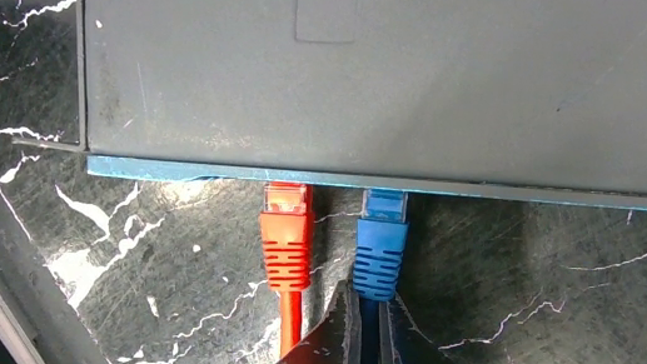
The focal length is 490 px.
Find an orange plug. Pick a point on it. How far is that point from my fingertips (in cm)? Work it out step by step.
Where the fingertips would meet: at (372, 300), depth ≈ 14.9 cm
Orange plug: at (288, 218), depth ≈ 13.3 cm
Ahead = object depth - fingertip depth = 13.3 - 14.9 = -1.6 cm
Right of the fingertips ≈ -2.2 cm
Down from the fingertips ≈ -2.4 cm
Distance = sqrt(ahead^2 + right^2 + down^2) = sqrt((-1.6)^2 + (-2.2)^2 + (-2.4)^2) = 3.6 cm
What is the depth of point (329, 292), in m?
0.154
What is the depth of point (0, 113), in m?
0.161
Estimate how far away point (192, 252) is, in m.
0.159
